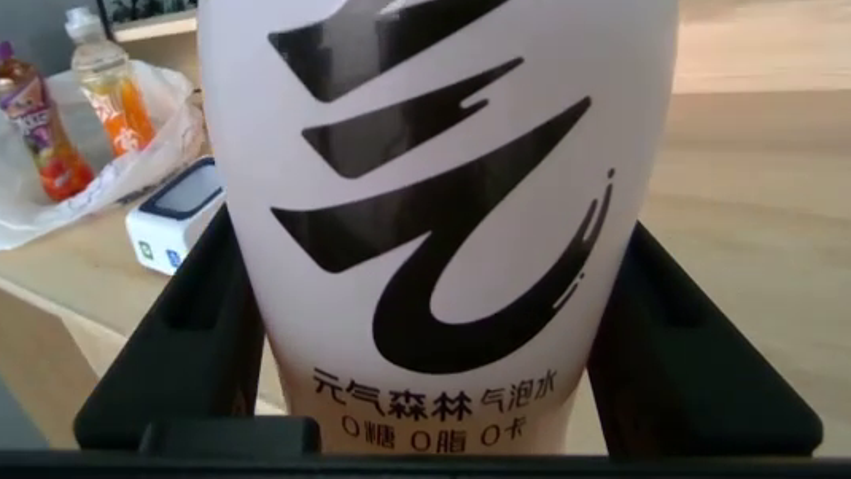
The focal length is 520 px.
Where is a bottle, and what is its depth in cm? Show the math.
Position in the image: (102, 67)
Edge pixels: (82, 90), (130, 69)
Size in pixels = sqrt((130 - 82)**2 + (90 - 69)**2) = 52 px
True size ~ 6.6 cm
Distance from the camera = focal length * true size / size in pixels = 520 * 6.6 / 52 = 66.0 cm
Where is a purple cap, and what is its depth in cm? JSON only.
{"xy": [3, 56], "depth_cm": 68.7}
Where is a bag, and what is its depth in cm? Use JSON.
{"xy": [7, 214], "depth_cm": 68.4}
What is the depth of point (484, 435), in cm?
8.5
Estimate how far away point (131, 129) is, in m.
0.71
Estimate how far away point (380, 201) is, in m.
0.06
